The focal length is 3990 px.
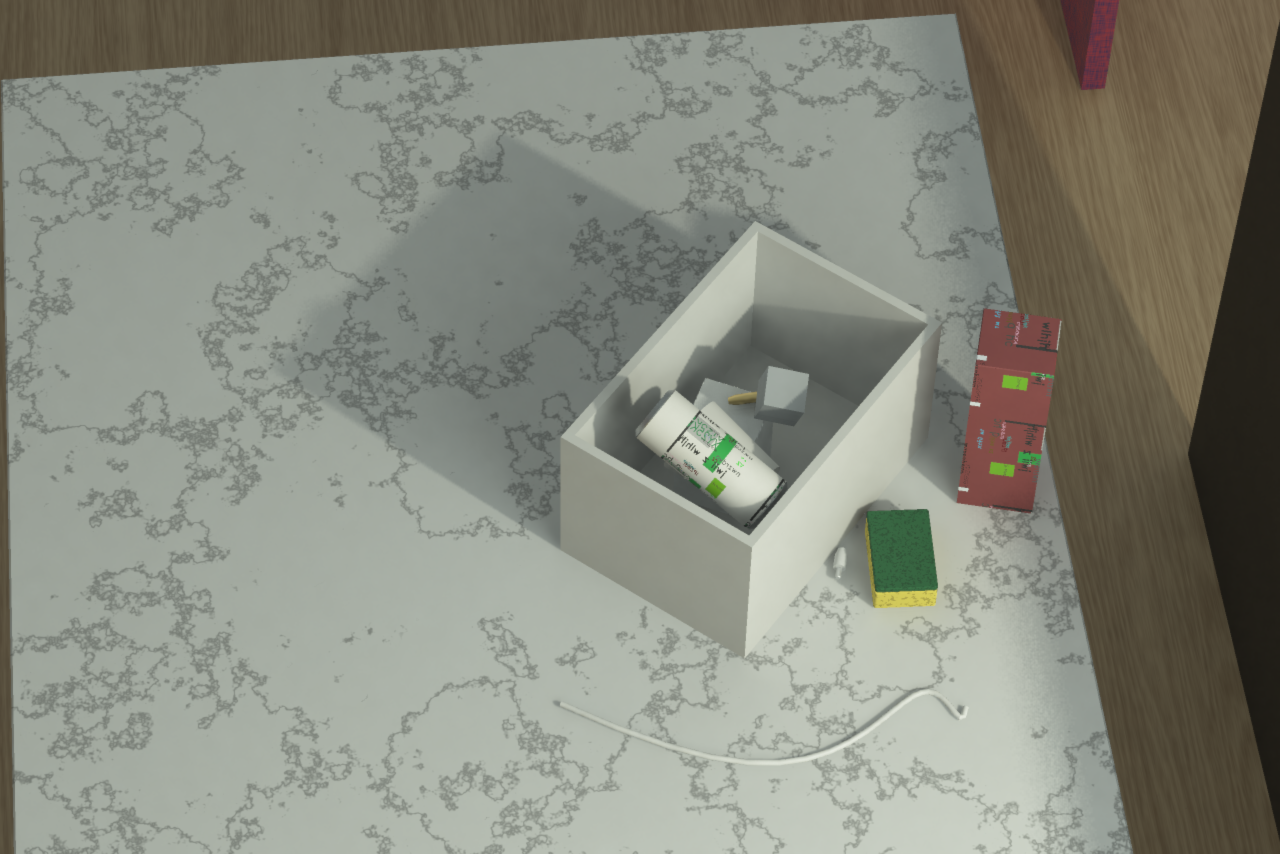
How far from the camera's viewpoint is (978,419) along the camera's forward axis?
11.546 ft

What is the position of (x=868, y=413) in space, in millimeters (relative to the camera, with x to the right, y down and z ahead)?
(199, -12, 3478)

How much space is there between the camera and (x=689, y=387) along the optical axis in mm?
3638

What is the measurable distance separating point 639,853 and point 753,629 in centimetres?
23.4

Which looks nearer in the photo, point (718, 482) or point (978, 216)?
point (718, 482)

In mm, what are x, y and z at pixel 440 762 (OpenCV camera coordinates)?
(-172, 290, 3448)

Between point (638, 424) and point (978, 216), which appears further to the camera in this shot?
point (978, 216)

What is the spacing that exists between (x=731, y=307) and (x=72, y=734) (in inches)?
27.87

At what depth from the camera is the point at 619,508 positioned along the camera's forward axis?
347.2 cm

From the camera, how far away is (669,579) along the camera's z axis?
3.503 metres

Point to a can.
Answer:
(711, 459)

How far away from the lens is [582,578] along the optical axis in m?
3.567

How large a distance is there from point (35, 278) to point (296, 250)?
0.247m

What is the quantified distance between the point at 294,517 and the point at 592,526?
282mm

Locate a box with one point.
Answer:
(1008, 410)

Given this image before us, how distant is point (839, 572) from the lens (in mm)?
3565

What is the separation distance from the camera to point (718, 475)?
342.4cm

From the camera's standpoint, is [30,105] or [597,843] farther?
[30,105]

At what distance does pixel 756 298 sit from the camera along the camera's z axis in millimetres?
3666
